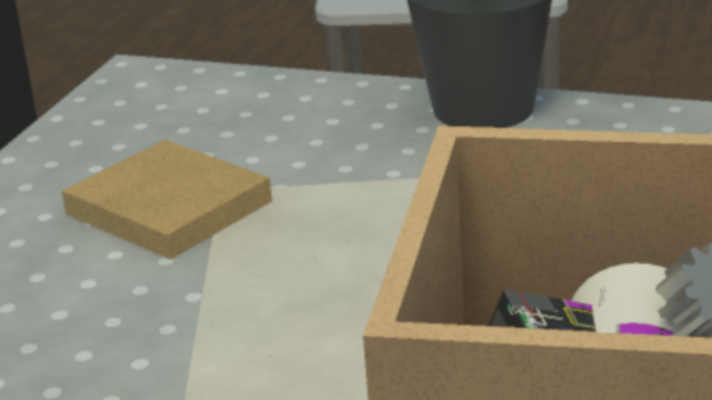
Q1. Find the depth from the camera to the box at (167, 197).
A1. It's 1047 mm away.

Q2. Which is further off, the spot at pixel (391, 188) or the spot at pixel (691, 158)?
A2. It would be the spot at pixel (391, 188).

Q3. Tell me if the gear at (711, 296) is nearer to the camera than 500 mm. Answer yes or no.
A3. no

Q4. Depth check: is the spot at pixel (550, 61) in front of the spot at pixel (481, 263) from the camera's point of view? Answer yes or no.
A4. no

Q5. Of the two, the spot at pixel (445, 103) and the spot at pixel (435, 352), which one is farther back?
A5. It's the spot at pixel (445, 103).

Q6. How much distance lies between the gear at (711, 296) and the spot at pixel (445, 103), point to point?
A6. Approximately 513 mm.

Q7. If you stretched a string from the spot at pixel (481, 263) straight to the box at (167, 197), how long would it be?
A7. The distance is about 321 mm.

